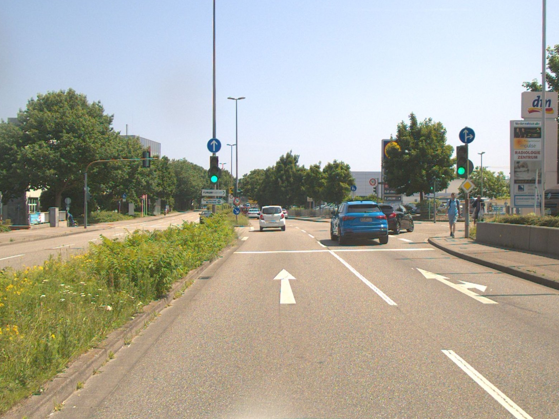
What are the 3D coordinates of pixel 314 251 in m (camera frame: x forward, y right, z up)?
(18.42, 1.13, -1.30)

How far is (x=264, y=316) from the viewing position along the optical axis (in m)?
7.97

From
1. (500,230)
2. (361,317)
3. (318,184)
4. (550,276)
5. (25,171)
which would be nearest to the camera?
(361,317)

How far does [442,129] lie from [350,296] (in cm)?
4224

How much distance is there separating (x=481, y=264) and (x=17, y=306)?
11.5m

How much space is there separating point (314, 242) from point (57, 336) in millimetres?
17648

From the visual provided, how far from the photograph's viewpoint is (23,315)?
610 cm

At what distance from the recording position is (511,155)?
20.0 meters

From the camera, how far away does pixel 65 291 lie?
6.84 metres

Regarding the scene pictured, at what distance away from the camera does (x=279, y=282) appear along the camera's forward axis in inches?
448

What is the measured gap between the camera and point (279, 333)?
6.97 meters

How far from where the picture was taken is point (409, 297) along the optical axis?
9.54 metres

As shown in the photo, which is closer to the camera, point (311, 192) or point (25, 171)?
point (25, 171)

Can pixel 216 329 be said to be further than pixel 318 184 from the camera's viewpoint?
No

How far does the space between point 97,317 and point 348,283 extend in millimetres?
5741

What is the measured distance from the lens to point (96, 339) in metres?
5.89

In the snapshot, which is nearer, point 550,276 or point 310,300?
point 310,300

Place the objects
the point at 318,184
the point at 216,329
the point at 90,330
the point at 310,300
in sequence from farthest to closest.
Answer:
the point at 318,184
the point at 310,300
the point at 216,329
the point at 90,330

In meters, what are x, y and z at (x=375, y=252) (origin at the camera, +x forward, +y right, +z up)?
(17.83, 2.98, -1.28)

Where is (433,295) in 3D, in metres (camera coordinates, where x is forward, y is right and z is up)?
(9.85, 2.64, -1.40)

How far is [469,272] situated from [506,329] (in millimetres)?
6005

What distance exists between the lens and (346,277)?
39.5ft

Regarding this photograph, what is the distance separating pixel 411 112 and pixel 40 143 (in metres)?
42.3
